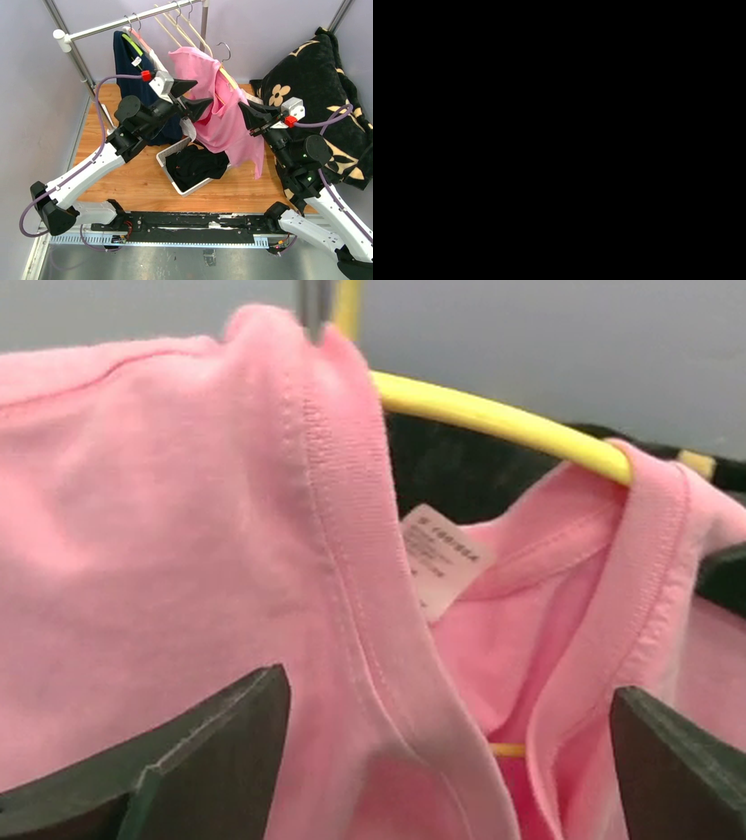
Question: Which is nearer to us in this shot, point x=522, y=292 or point x=284, y=589? Use a full sentence.
Answer: Between point x=284, y=589 and point x=522, y=292, the nearer to the camera turns out to be point x=284, y=589.

Question: Let me know the depth of point x=715, y=287. Use a full sentence.
Answer: Point x=715, y=287 sits 59.5cm from the camera.

Question: dist point x=522, y=292 to point x=728, y=837? Use a full sentence.
Answer: In the real scene, point x=522, y=292 and point x=728, y=837 are separated by 68.9cm, point to point.

Question: So how far away from us is point x=43, y=521 in this picture? Use a full sentence.
Answer: The camera sees point x=43, y=521 at a depth of 17.1cm.

Question: depth from camera for point x=45, y=552
Use a full sentence.
Answer: Point x=45, y=552 sits 17.0cm from the camera.

